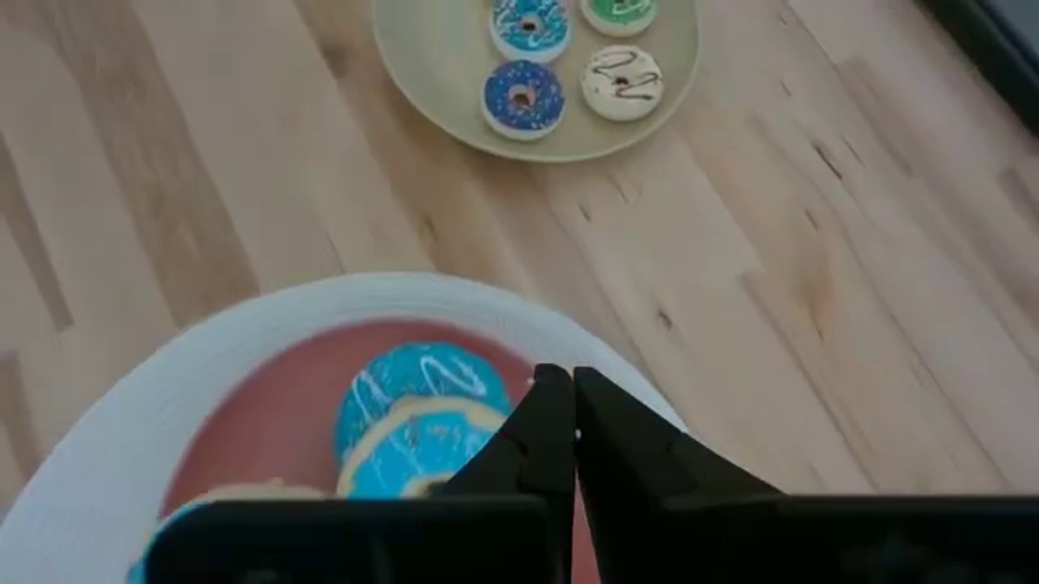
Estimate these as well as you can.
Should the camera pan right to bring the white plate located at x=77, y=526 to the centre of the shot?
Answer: no
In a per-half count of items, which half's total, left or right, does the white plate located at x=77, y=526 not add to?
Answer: right
